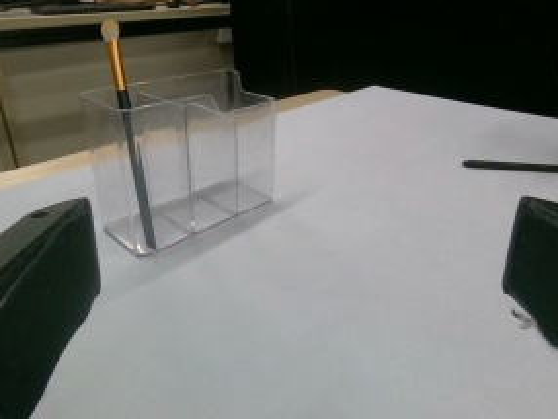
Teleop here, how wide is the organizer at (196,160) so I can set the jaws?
Probably around 5.2 inches.
